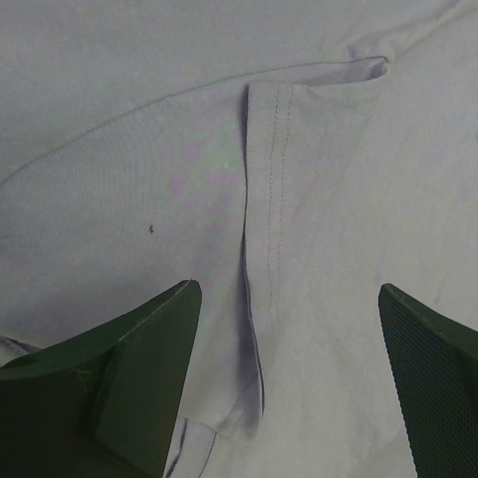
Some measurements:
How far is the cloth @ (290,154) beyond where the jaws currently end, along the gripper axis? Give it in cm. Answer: 7.6
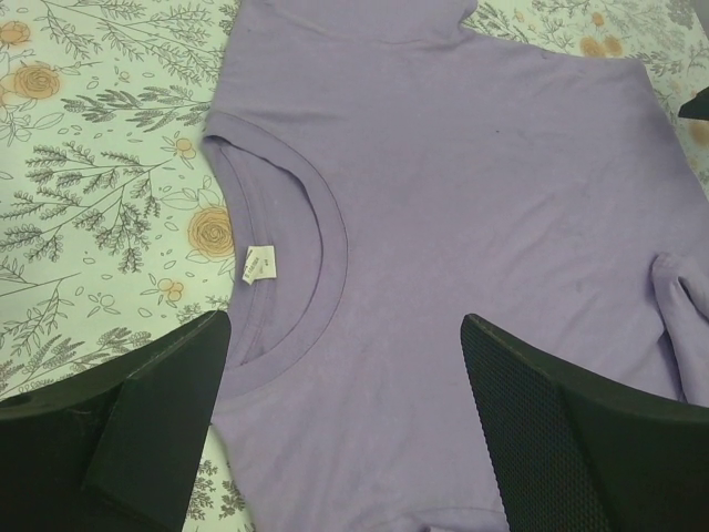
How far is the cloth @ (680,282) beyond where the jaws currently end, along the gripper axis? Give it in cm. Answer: 18.5
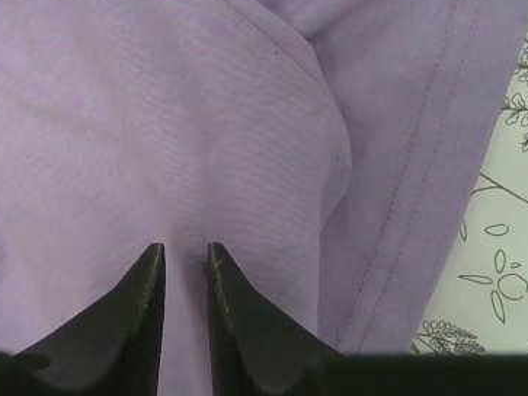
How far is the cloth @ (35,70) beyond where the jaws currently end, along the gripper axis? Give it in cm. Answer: 5.9
